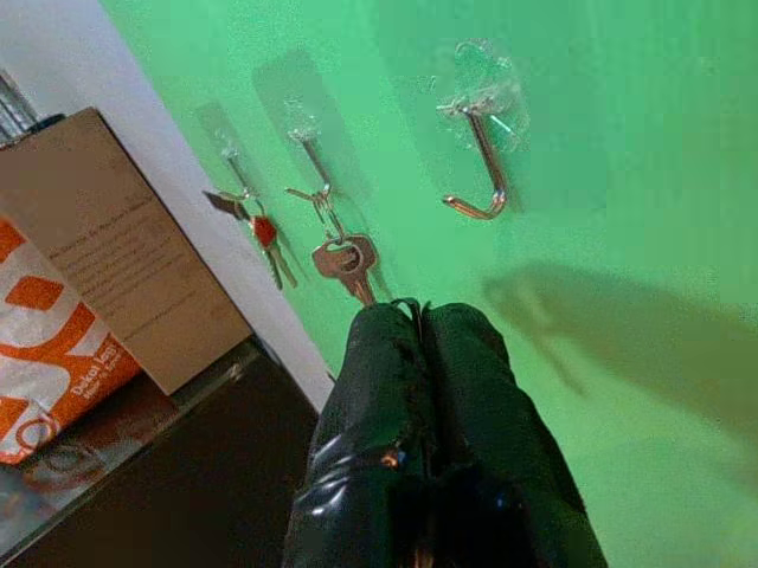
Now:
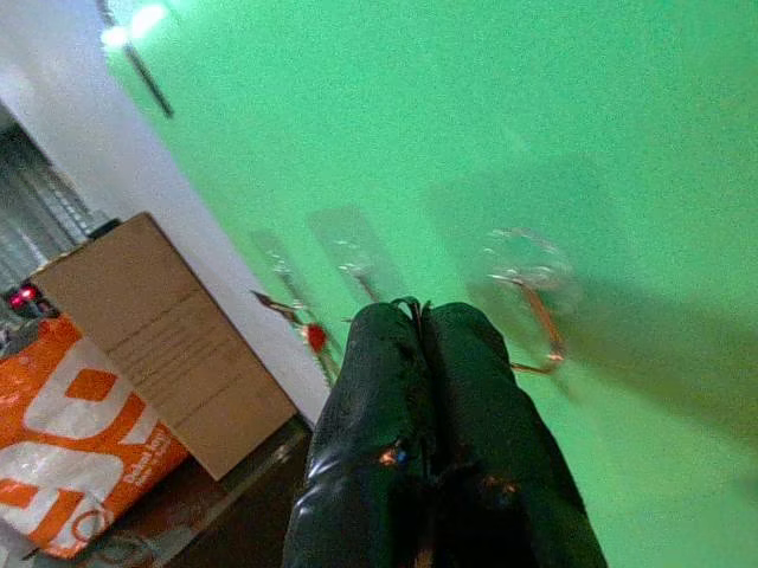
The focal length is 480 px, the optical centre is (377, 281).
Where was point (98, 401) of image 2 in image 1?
[43, 310]
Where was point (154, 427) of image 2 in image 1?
[103, 341]
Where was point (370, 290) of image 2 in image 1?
[316, 159]
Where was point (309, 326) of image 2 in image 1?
[258, 218]
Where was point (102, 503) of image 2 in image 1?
[48, 413]
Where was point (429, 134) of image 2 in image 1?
out of view
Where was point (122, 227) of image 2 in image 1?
[66, 124]
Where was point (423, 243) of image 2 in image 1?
[371, 83]
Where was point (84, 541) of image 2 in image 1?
[29, 448]
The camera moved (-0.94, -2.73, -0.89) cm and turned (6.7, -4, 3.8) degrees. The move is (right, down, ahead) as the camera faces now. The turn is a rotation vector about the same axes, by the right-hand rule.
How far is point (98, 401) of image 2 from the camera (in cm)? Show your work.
In image 1: (43, 310)
Lens distortion: small
Corrected for the turn = (43, 310) rotated by (-6.7, 4, -3.8) degrees = (90, 385)
Disparity in y = 385 - 401 = -16 px
Pixels from centre = 385 - 281 = 104 px
Depth = (focal length * move down - pixels from centre * move ahead) / disparity = (480 * (-2.73) - 104 * (-0.89)) / (-16) = (-1310.4 - (-92.56)) / (-16) = -1217.84 / (-16) = 76.1 cm
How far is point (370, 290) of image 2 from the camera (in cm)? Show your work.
In image 1: (316, 159)
Lens distortion: small
Corrected for the turn = (316, 159) rotated by (-6.7, 4, -3.8) degrees = (345, 221)
Disparity in y = 221 - 290 = -69 px
Pixels from centre = 221 - 281 = -60 px
Depth = (focal length * move down - pixels from centre * move ahead) / disparity = (480 * (-2.73) - (-60) * (-0.89)) / (-69) = (-1310.4 - 53.4) / (-69) = -1363.8 / (-69) = 19.8 cm
